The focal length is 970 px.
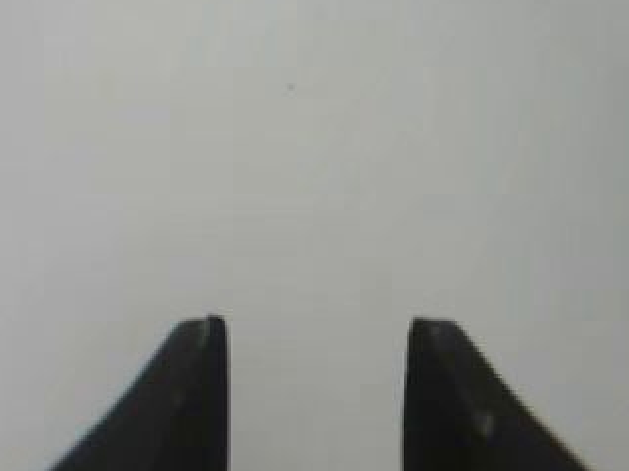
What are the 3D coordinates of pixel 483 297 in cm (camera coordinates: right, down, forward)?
(7.0, 2.5, 41.0)

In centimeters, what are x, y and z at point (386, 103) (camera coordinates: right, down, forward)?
(3.5, -6.3, 46.5)

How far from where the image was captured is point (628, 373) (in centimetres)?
39.5

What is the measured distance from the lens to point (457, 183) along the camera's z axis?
443mm

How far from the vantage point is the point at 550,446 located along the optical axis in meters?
0.092

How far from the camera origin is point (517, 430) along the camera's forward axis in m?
0.093

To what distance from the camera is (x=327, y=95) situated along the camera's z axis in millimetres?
466

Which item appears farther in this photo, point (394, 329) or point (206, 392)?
point (394, 329)

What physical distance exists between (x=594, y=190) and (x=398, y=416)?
0.489ft

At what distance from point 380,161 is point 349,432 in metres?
0.130

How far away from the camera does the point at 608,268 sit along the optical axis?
42.2 cm

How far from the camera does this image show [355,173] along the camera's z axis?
17.38 inches

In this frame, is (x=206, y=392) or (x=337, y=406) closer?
(x=206, y=392)

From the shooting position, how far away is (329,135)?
0.452 metres

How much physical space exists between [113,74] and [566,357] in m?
0.239

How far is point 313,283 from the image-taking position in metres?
0.408

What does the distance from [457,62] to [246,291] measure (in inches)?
6.66

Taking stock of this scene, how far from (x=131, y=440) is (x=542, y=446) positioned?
37 mm

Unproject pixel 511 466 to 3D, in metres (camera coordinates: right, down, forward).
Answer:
(0.017, 0.020, 0.087)

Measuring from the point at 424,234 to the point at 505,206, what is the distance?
0.041 m
